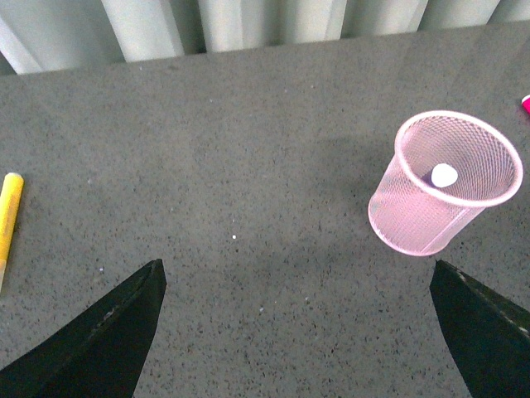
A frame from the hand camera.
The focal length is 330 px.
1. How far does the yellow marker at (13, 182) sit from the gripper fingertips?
The distance separating the yellow marker at (13, 182) from the fingertips is 35.1 centimeters.
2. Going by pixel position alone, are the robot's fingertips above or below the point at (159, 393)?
In the photo, the robot's fingertips are above the point at (159, 393).
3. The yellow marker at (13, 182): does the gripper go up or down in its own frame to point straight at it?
In gripper coordinates, pointing straight at the yellow marker at (13, 182) requires the gripper to move down.
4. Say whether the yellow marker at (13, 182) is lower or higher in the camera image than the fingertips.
In the camera image, the yellow marker at (13, 182) appears higher than the fingertips.
